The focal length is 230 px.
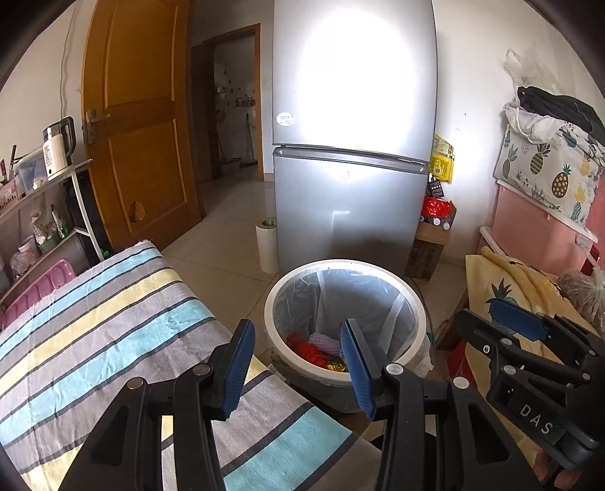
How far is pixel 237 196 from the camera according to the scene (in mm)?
2140

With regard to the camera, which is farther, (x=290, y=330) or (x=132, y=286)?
(x=290, y=330)

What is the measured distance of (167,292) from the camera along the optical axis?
29.4cm

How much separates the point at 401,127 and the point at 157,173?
1328 millimetres

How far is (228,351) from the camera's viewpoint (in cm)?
8.8

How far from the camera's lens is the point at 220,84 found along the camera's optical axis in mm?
2487

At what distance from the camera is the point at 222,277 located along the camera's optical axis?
112.2 cm

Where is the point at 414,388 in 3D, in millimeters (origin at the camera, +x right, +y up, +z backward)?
(38, -41, -62)

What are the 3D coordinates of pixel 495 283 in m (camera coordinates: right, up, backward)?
(0.505, -0.050, -0.440)

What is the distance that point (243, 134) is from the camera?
3245 millimetres

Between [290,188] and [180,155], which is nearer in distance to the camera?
[290,188]

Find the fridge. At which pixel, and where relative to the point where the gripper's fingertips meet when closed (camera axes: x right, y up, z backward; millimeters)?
[353, 125], offset (148, 416, -412)

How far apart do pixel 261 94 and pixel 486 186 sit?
2.27 metres

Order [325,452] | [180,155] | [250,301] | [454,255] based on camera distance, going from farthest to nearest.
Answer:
[180,155] → [454,255] → [250,301] → [325,452]

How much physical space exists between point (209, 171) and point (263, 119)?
988mm

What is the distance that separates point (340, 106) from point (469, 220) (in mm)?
967

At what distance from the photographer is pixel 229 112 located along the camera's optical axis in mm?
2789

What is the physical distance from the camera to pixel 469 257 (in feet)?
1.90
